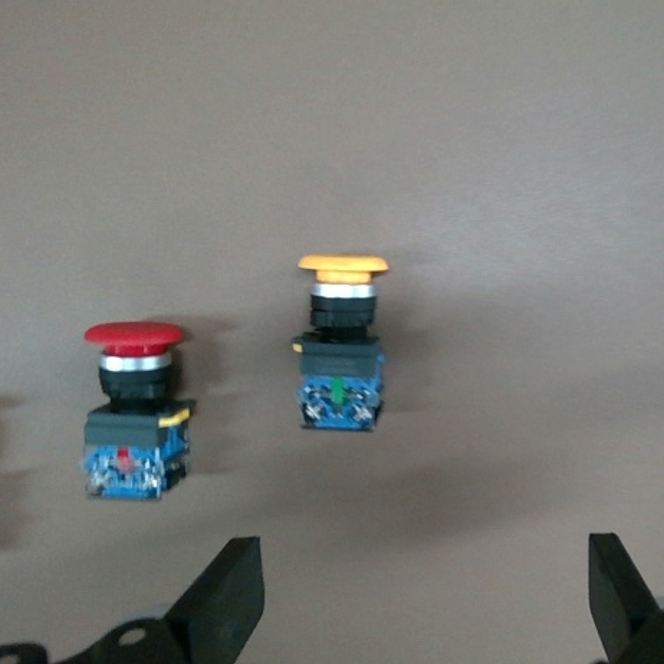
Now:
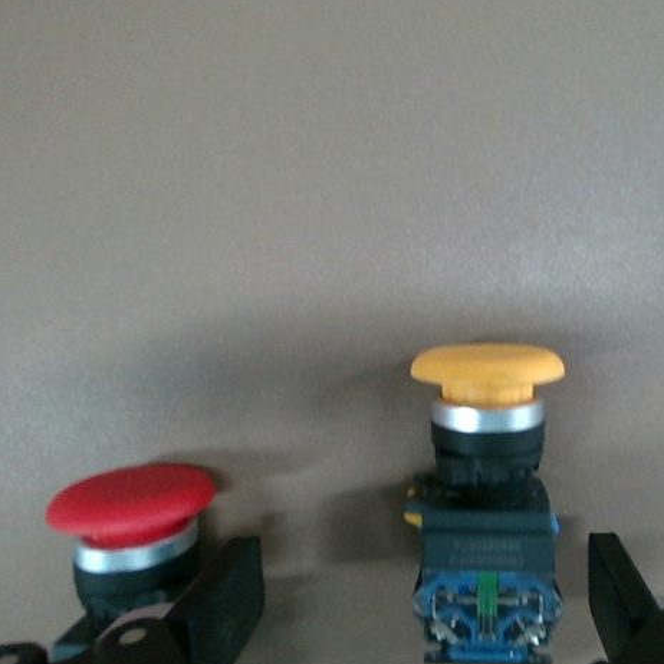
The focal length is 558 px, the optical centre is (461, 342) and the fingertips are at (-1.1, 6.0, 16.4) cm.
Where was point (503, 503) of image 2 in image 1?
[349, 340]
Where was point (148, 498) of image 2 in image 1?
[145, 332]
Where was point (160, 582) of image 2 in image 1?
[153, 380]
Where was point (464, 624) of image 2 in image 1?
[324, 407]
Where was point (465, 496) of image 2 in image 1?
[326, 334]
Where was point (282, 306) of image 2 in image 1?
[227, 225]
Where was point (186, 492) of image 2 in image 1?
[167, 332]
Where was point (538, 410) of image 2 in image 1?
[373, 288]
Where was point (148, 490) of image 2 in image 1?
[144, 330]
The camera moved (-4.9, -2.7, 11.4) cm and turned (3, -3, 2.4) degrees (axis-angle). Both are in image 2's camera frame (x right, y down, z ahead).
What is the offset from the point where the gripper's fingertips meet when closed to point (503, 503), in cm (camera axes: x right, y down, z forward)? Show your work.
Match in image 1: (349, 340)
Lens distortion: small
With the camera's turn undone = (349, 340) rotated by (-3, 3, -2.4) degrees = (380, 373)
Parallax in y = 373 - 503 = -130 px
Pixels from centre = 373 - 342 = 31 px
Depth = (focal length * move down - pixels from centre * move ahead) / parallax = (558 * (-2.7) - 31 * 11.4) / (-130) = (-1506.6 - 353.4) / (-130) = -1860 / (-130) = 14.3 cm
Right of the camera = (x - centre x) * depth / focal length = (503 - 461) * 14.3 / 558 = 1.1 cm
Down from the camera = (y - centre y) * depth / focal length = (503 - 342) * 14.3 / 558 = 4.1 cm
Offset = (right, down, depth) - fingertips = (1.1, 4.1, 14.3) - (-1.1, 6.0, 16.4) = (2.2, -1.9, -2.1) cm
Between the fingers? no
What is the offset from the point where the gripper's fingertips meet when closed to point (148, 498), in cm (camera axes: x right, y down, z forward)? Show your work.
Match in image 1: (145, 332)
Lens distortion: small
With the camera's turn undone = (145, 332) rotated by (-3, 3, -2.4) degrees = (183, 373)
Parallax in y = 373 - 498 = -125 px
Pixels from centre = 373 - 342 = 31 px
Depth = (focal length * move down - pixels from centre * move ahead) / parallax = (558 * (-2.7) - 31 * 11.4) / (-125) = (-1506.6 - 353.4) / (-125) = -1860 / (-125) = 14.9 cm
Right of the camera = (x - centre x) * depth / focal length = (148 - 461) * 14.9 / 558 = -8.4 cm
Down from the camera = (y - centre y) * depth / focal length = (498 - 342) * 14.9 / 558 = 4.2 cm
Offset = (right, down, depth) - fingertips = (-8.4, 4.2, 14.9) - (-1.1, 6.0, 16.4) = (-7.3, -1.8, -1.5) cm
Between the fingers? no
